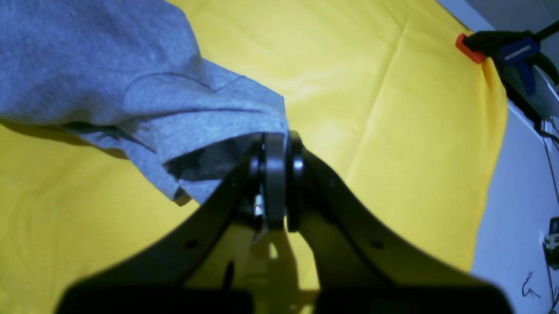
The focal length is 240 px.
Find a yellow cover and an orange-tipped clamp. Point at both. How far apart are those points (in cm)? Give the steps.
Yellow cover: pixel (396, 106), depth ≈ 32.0 cm
Orange-tipped clamp: pixel (476, 56), depth ≈ 38.1 cm
Gap across the image ≈ 18.6 cm
Depth gap = 38.1 - 32.0 = 6.1 cm
Total distance = √(gap across the image² + depth gap²) = √(18.6² + 6.1²) = 19.6 cm
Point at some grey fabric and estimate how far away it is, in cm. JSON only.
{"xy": [107, 75], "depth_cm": 14.5}
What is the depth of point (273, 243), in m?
0.237
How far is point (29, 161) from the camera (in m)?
0.190
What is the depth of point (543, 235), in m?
0.373
